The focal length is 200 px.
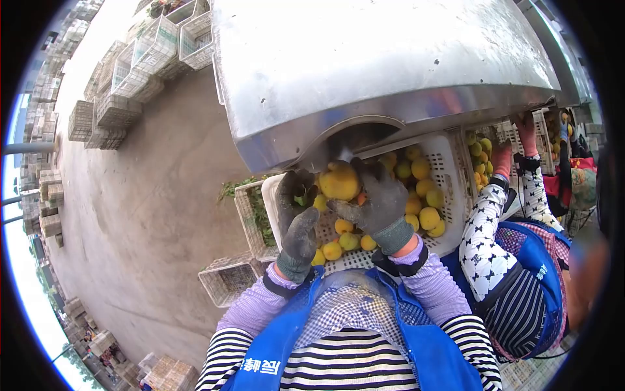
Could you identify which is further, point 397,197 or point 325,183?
point 325,183

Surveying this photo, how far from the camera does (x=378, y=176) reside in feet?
0.899

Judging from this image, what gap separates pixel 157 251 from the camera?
1581 millimetres

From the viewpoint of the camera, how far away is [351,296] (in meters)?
0.243

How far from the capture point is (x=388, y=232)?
0.890 ft

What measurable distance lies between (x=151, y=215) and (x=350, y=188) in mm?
2162

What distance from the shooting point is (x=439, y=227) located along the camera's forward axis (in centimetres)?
53.8

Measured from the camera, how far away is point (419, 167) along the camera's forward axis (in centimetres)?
59.0

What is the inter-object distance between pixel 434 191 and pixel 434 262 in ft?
1.057

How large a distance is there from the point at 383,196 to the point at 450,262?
0.404 m

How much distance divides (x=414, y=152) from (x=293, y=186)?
48.4 cm

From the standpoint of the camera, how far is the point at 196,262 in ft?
5.763

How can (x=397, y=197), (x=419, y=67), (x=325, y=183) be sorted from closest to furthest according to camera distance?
(x=419, y=67) → (x=397, y=197) → (x=325, y=183)

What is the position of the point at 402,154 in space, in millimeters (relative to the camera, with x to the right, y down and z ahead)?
(324, -137, 623)

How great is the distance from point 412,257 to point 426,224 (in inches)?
12.84

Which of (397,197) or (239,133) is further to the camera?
(397,197)

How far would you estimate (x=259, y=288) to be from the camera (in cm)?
31.6

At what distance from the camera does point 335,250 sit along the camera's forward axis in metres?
0.642

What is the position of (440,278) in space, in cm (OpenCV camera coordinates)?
(23.2, 14.9, 26.9)

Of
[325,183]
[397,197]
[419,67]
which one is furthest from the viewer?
[325,183]

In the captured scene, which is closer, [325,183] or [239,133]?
[239,133]

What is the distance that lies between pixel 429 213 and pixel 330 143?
1.242ft

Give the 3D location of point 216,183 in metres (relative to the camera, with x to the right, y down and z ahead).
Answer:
(-0.758, -0.083, 1.535)
